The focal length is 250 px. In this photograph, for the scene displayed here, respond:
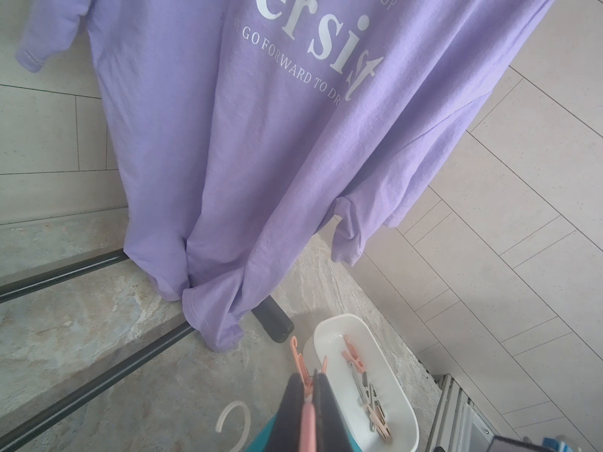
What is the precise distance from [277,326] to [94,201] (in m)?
0.395

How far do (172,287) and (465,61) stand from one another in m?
0.466

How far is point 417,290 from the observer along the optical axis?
0.699 metres

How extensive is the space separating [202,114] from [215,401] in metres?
0.380

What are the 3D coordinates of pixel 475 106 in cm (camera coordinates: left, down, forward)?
(-17.0, -10.9, 24.6)

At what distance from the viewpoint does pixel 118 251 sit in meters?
0.418

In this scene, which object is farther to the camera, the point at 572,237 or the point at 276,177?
the point at 572,237

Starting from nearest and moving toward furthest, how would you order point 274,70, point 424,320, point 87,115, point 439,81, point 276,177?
point 439,81 < point 274,70 < point 276,177 < point 87,115 < point 424,320

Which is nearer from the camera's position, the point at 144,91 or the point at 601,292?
the point at 144,91

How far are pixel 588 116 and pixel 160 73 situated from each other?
0.710 meters

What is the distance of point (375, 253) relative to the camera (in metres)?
0.755

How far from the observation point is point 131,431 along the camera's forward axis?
305 mm

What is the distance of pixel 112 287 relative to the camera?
394mm

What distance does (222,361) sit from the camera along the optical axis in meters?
0.407

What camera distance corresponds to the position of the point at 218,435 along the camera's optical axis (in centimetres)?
34.5

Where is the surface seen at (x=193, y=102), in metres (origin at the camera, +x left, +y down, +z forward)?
(0.133, -0.142, 0.322)

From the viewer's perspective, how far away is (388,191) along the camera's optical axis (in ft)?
0.847
